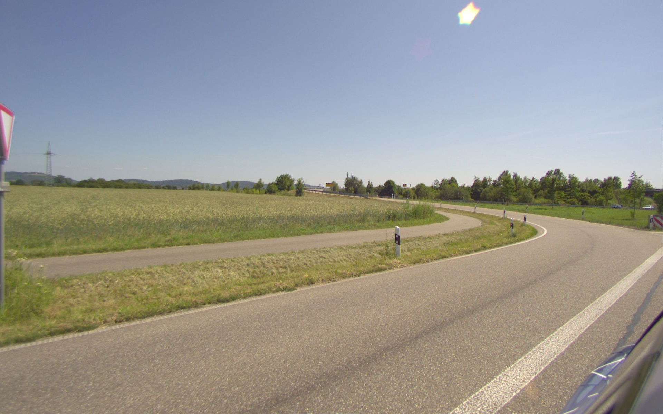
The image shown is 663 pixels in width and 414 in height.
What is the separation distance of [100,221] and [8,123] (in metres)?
7.44

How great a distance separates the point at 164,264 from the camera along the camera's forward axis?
7.90 meters

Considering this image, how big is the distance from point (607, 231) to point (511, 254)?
1443cm

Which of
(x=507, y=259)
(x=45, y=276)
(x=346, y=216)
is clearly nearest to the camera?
(x=45, y=276)

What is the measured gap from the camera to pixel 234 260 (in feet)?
28.3

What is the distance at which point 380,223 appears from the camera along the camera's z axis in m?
20.4

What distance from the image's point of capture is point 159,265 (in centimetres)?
790

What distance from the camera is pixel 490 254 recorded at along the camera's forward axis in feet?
35.0

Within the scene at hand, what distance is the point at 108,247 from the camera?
10.1m

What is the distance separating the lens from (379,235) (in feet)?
50.3

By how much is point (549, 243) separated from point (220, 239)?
1303cm

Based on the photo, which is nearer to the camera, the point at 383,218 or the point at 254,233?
the point at 254,233

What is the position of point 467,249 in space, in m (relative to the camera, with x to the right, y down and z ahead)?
(4.62, 1.49, 11.31)

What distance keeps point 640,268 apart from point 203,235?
42.4 ft

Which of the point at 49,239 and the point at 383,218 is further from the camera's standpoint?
the point at 383,218

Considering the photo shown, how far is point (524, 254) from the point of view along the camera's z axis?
10547 mm

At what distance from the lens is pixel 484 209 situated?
48437 millimetres

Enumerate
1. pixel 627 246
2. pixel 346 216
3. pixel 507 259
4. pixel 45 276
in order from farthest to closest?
pixel 346 216 → pixel 627 246 → pixel 507 259 → pixel 45 276

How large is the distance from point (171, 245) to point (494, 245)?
1135 centimetres

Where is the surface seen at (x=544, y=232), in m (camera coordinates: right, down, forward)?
(12.49, 1.64, 19.66)

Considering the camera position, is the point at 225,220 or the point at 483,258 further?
the point at 225,220

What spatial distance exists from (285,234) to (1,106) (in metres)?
9.98

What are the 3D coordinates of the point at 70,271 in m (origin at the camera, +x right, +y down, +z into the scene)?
(-5.50, 1.42, 7.34)
